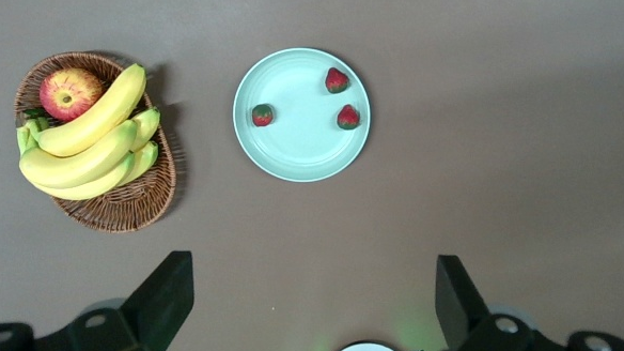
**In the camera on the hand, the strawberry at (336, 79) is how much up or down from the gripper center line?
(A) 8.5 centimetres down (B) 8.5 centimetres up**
B

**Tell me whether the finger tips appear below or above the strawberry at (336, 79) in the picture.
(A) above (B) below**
B

